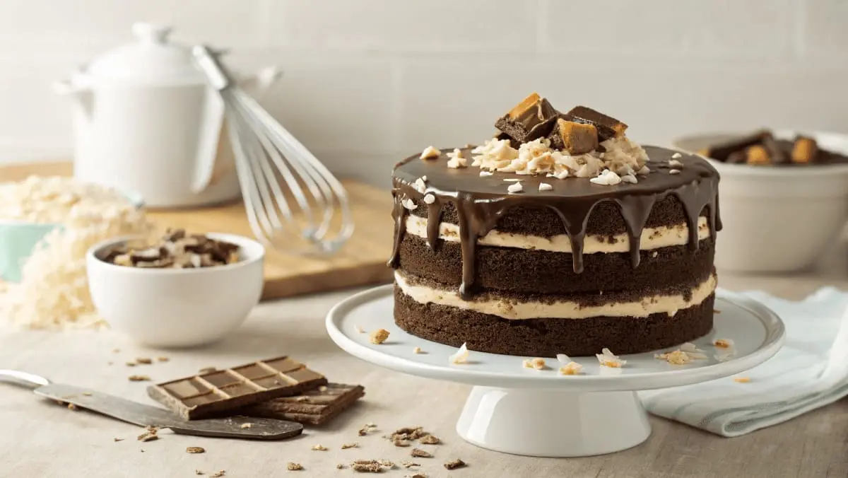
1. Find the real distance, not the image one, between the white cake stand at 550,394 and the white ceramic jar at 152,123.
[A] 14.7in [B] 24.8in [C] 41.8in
B
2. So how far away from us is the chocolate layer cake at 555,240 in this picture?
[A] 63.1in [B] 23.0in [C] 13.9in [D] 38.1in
D
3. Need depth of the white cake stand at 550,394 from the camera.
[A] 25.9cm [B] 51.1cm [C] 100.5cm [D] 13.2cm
C
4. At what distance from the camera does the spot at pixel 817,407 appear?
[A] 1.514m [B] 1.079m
B
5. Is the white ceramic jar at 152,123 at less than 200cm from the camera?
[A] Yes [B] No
A
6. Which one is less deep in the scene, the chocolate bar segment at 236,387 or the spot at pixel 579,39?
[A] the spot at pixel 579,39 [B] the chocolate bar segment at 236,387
B
